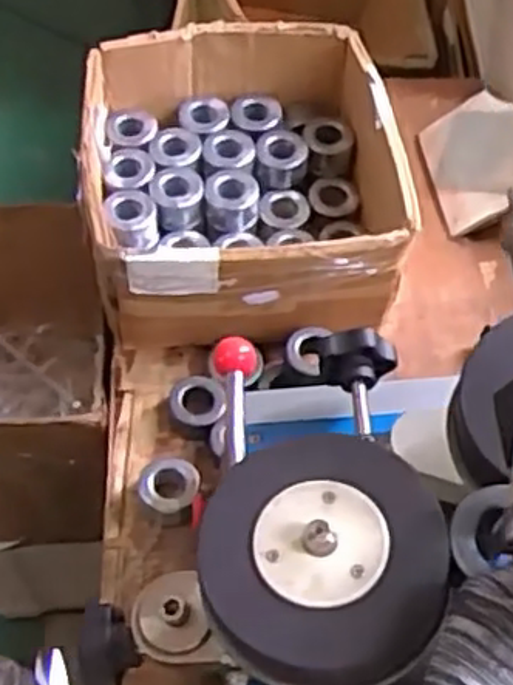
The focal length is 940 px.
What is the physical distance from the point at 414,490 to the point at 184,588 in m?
0.175

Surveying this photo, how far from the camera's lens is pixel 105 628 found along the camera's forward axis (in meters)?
0.626

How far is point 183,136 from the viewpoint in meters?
1.120

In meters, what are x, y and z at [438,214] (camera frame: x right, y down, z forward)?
(0.225, -0.158, 1.190)

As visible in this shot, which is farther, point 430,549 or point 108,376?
point 108,376

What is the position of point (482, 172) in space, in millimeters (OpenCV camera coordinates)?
(267, -200, 1139)

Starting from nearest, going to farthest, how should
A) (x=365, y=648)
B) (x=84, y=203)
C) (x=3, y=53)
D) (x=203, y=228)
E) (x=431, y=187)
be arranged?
1. (x=365, y=648)
2. (x=84, y=203)
3. (x=203, y=228)
4. (x=431, y=187)
5. (x=3, y=53)

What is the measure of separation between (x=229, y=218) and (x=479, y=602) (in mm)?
720

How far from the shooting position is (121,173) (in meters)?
1.107

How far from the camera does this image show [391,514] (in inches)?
19.58

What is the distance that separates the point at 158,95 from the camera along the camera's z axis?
113.4 centimetres

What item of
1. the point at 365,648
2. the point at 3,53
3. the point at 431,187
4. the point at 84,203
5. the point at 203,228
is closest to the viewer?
the point at 365,648

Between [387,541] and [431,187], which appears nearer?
[387,541]

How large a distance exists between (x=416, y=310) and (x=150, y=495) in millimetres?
364

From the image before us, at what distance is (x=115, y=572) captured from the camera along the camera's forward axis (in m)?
0.901

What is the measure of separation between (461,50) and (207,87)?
0.512 meters

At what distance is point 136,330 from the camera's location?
101.2 centimetres

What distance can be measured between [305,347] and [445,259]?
0.826ft

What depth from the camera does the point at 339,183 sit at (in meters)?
1.140

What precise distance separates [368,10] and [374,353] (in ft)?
3.159

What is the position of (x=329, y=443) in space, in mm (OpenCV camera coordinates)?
(41, 57, 525)

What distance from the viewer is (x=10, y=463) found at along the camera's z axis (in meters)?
1.047
